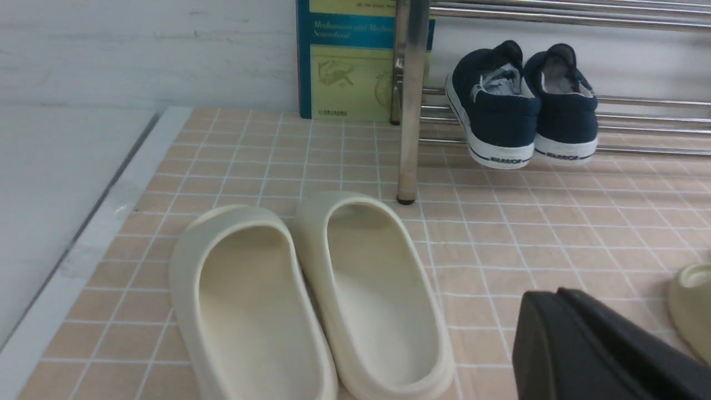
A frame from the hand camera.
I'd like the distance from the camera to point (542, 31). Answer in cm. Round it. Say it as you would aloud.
seventy-five centimetres
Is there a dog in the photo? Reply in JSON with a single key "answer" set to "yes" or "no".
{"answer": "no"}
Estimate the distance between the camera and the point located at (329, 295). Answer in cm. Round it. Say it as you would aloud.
forty-one centimetres
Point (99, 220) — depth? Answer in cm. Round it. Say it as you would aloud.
fifty-six centimetres
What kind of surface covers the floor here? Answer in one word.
Tile
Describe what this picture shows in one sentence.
A pair of cream slip-on shoes sits on a tan tiled floor, with a pair of dark navy shoes with white soles on a metal rack behind them, a book standing against the white wall, and a dark gripper part at the lower right.
